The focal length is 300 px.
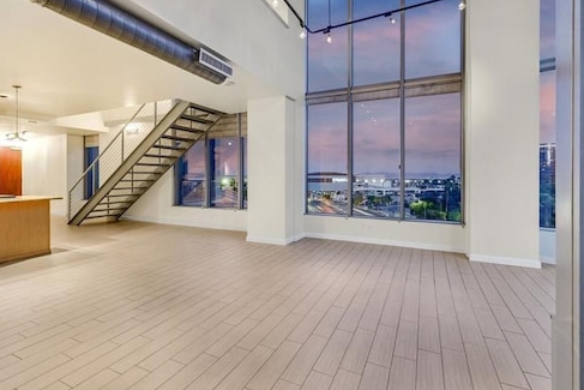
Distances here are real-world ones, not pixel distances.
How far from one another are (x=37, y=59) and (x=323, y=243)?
17.8 feet

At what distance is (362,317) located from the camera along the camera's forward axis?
10.1 ft

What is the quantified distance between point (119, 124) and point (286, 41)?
6.35 m

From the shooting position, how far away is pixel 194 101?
5.89 meters

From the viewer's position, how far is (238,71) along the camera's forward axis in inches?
172

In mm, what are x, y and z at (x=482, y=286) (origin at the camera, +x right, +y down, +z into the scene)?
(2305, 1102, 4073)

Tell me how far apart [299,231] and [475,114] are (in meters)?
3.78

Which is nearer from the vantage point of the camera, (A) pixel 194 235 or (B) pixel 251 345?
(B) pixel 251 345

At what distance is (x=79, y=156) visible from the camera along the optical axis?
9.84 metres

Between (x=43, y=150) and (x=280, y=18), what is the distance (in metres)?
9.99

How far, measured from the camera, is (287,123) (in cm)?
592

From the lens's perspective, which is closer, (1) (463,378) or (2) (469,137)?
(1) (463,378)

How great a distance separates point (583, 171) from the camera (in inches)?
65.6

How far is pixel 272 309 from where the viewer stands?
315cm

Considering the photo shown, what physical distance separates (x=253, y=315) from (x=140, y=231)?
5.46 meters

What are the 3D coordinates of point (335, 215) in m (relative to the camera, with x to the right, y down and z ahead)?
(0.87, 0.41, 6.63)

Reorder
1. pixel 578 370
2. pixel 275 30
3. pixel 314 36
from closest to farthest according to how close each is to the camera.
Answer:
pixel 578 370, pixel 275 30, pixel 314 36

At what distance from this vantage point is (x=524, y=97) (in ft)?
15.8

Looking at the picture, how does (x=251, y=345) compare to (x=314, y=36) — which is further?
(x=314, y=36)

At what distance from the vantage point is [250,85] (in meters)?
5.08

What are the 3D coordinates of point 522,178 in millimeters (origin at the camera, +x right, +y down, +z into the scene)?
(3424, -276, 4956)

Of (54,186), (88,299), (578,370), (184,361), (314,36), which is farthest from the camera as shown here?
(54,186)

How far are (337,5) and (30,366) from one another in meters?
7.45
